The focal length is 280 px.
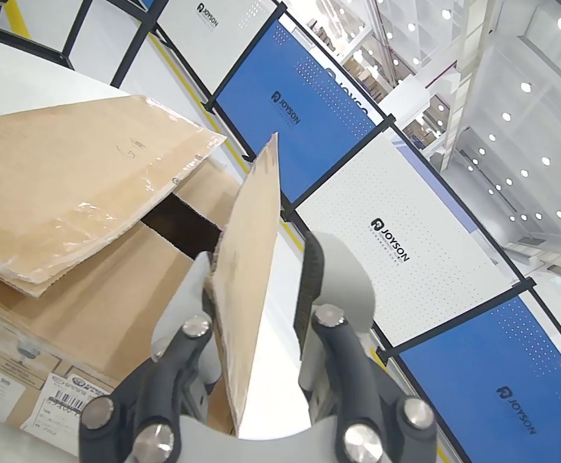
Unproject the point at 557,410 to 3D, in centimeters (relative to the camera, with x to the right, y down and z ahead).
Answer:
(183.4, 118.0, 173.1)

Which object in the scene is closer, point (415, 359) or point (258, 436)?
point (258, 436)

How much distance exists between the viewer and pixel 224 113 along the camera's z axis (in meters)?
2.943

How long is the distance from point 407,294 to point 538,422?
46.37 inches

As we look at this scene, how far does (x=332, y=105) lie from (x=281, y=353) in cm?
233.8

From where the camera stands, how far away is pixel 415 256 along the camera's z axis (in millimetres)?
2157

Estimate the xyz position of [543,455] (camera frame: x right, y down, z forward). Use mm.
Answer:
(1805, 1529, 1756)

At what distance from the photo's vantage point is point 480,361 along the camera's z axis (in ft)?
6.424

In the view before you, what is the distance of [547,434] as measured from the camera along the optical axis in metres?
1.752

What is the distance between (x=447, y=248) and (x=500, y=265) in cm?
33.6

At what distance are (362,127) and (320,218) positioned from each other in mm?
832

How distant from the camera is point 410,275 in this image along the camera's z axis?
2177 millimetres

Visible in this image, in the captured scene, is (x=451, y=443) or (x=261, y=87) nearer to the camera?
(x=451, y=443)

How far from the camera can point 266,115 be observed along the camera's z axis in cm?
272.3

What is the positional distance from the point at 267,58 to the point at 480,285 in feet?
8.564

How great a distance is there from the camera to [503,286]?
189.3cm

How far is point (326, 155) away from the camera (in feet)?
8.090

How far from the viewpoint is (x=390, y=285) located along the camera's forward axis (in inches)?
88.26

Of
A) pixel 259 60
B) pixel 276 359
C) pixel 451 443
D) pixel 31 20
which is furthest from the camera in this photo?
pixel 259 60

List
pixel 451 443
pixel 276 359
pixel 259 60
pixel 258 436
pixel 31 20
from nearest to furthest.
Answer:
pixel 258 436
pixel 276 359
pixel 31 20
pixel 451 443
pixel 259 60

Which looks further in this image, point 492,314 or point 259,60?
point 259,60

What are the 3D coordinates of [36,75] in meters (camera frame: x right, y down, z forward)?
(-0.444, -0.284, 0.482)

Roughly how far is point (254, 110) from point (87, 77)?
2.351m
